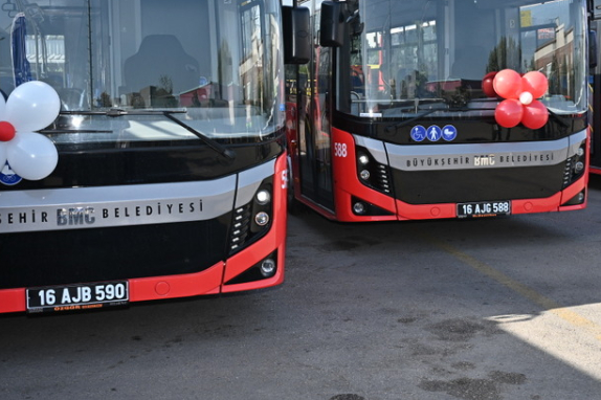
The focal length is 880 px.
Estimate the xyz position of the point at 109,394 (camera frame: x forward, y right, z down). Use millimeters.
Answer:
(4940, -1019, 1037)

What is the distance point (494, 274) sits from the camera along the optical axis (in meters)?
7.51

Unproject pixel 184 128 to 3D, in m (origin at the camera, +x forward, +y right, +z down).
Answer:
(5.24, -0.68, -0.43)

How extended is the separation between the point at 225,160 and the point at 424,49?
334 cm

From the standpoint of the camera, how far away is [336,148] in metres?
8.64

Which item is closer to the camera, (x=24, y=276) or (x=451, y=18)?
(x=24, y=276)

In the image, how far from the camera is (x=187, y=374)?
17.1 ft

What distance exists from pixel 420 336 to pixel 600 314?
137cm

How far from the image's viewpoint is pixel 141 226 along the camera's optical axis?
17.3 feet

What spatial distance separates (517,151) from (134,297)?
4.39 meters

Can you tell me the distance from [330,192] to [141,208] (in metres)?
3.93

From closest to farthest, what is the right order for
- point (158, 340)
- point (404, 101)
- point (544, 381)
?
1. point (544, 381)
2. point (158, 340)
3. point (404, 101)

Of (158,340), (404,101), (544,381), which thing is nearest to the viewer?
(544,381)

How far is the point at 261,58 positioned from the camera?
18.0 ft

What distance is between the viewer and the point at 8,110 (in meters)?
4.87

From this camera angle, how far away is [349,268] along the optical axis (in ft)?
26.2

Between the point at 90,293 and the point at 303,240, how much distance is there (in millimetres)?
4415

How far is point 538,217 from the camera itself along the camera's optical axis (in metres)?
10.6

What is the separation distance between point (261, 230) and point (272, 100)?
32.7 inches

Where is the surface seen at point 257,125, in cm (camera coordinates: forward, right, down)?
(549, -27, -47)

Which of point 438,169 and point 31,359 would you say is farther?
point 438,169

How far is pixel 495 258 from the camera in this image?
27.0ft

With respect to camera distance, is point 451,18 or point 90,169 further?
point 451,18
